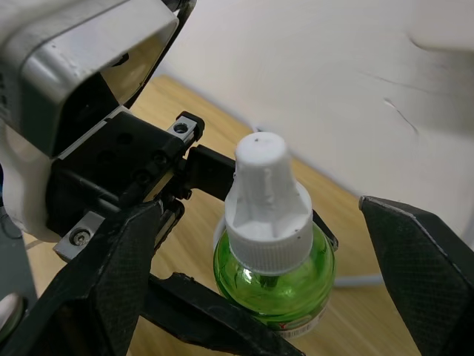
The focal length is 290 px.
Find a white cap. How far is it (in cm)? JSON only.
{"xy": [269, 213], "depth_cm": 8.9}
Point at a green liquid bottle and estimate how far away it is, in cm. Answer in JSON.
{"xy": [275, 263], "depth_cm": 9.6}
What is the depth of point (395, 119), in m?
0.212
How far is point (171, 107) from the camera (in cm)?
45.4
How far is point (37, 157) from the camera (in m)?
0.092
